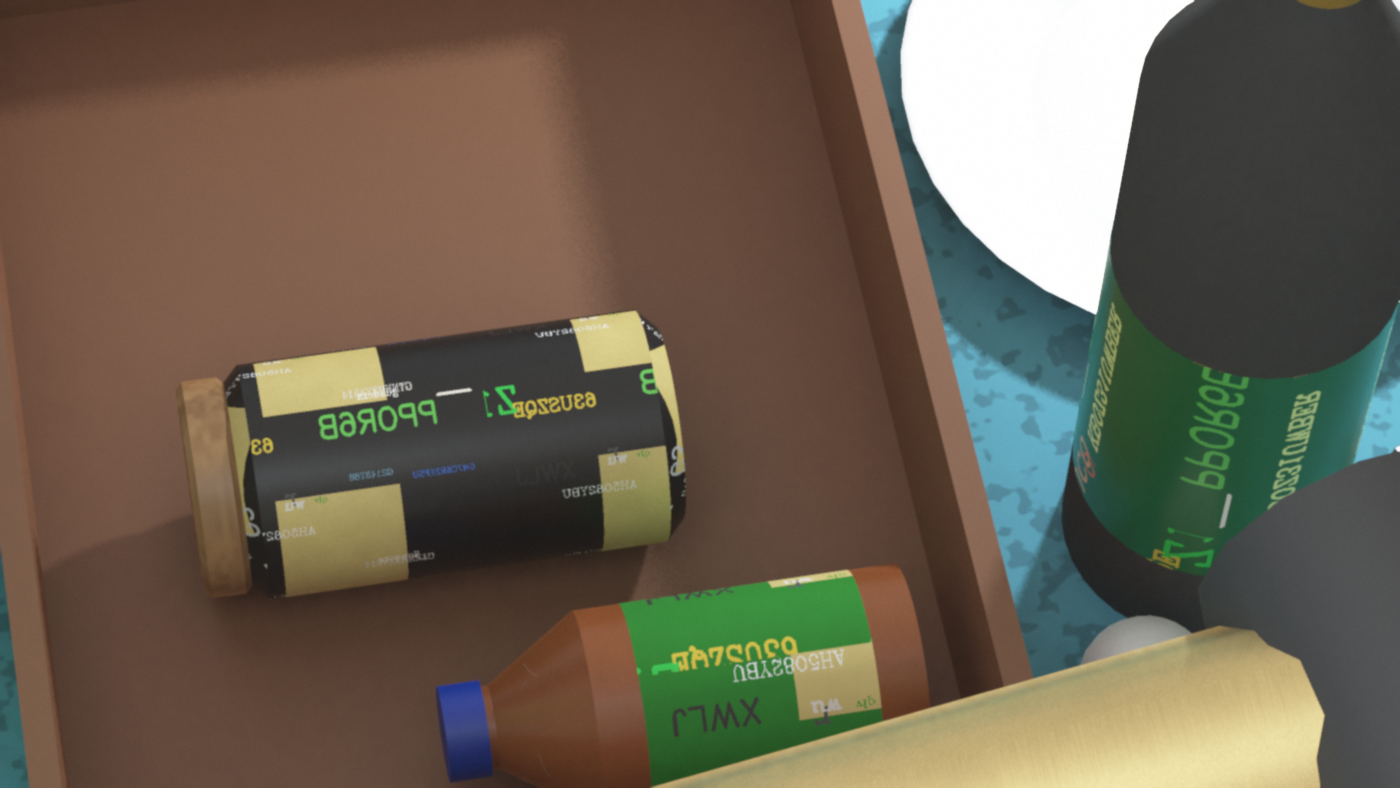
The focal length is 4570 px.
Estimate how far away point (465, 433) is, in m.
1.414
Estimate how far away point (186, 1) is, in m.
1.591
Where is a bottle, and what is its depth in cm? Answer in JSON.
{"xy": [692, 682], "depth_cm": 138.1}
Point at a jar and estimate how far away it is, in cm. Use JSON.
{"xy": [433, 456], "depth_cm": 141.3}
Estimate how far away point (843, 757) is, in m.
0.982
